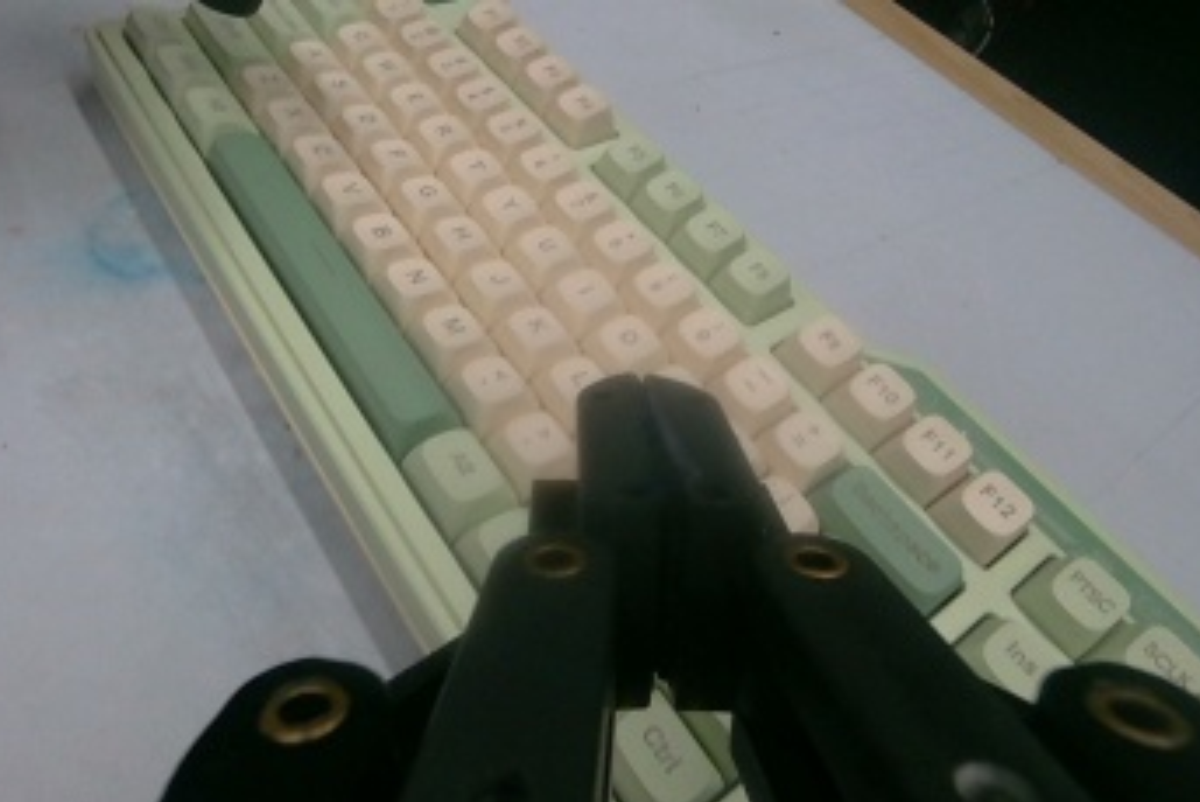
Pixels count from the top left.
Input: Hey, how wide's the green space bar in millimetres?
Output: 17 millimeters
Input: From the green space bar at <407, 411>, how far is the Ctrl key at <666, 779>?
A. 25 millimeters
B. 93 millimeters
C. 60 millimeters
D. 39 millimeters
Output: B. 93 millimeters
